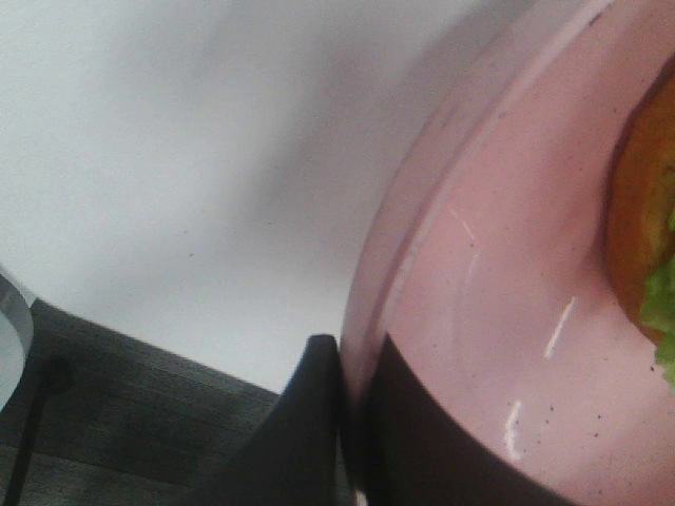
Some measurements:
Tell me the distance from the viewpoint to point (97, 464). [mm]
1115 mm from the camera.
I need to know which is nearer the camera, point (177, 34) or point (434, 31).
Point (177, 34) is closest.
Distance of point (47, 284) from camera < 300 mm? Return a boolean.
True
